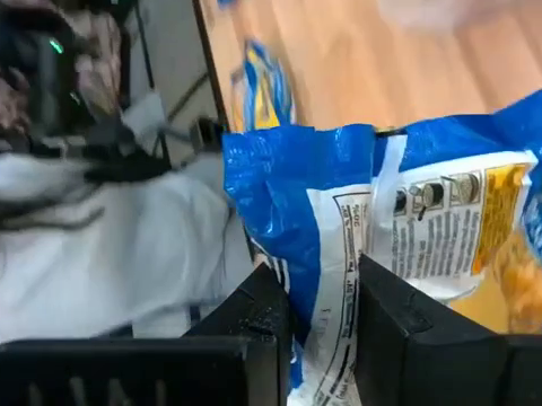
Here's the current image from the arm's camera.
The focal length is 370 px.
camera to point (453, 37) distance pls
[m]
That's 0.301 meters.
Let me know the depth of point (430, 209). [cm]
Around 10.3 centimeters.
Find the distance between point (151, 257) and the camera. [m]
Looks like 0.946 meters.
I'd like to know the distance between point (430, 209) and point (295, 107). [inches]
Around 13.9 inches, point to point.
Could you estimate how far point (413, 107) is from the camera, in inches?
Point (413, 107) sits about 13.0 inches away.
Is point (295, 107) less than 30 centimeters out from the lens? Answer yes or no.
No
